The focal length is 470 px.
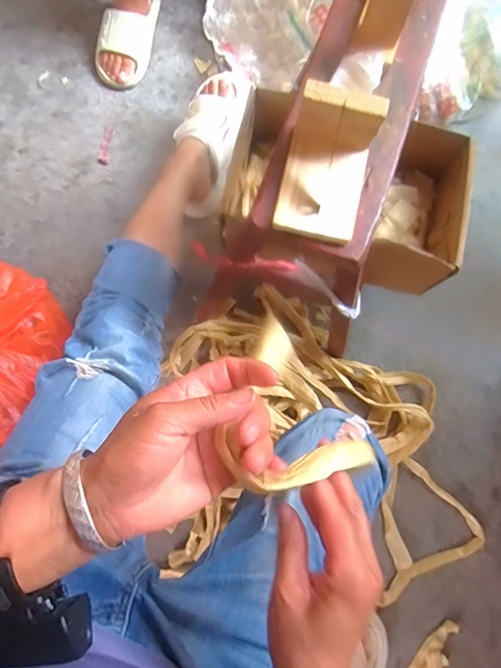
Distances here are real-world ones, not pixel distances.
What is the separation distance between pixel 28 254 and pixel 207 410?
77.2cm

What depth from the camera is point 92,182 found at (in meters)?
0.936

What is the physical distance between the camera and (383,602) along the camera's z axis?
2.505ft

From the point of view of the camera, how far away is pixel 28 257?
89.8cm

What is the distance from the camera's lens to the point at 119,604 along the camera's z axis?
38.1 centimetres

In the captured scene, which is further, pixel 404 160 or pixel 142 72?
pixel 142 72

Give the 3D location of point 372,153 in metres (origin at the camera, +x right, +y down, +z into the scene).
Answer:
(0.122, -0.181, 0.467)

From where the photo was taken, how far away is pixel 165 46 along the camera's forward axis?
1.017m

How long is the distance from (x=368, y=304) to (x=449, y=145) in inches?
11.99

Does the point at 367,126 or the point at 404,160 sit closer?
the point at 367,126

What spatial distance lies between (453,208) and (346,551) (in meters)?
0.567

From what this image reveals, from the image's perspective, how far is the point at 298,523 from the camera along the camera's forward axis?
0.314 m

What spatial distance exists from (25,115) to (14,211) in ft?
0.737

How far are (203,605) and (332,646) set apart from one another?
0.182 metres

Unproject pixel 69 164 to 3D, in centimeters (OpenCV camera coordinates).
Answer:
(-37.0, -34.6, 94.9)

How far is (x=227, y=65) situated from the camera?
914 millimetres

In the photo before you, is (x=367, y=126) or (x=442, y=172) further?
(x=442, y=172)

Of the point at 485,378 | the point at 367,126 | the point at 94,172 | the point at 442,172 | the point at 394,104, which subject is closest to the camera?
the point at 367,126

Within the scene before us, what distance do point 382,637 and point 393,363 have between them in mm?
447

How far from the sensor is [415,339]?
87.7 cm

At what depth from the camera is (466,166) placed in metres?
0.678

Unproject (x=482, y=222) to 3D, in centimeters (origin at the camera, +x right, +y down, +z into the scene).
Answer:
(47.7, -22.9, 95.7)

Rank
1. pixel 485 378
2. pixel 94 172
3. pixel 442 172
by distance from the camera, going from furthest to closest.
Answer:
pixel 94 172, pixel 485 378, pixel 442 172
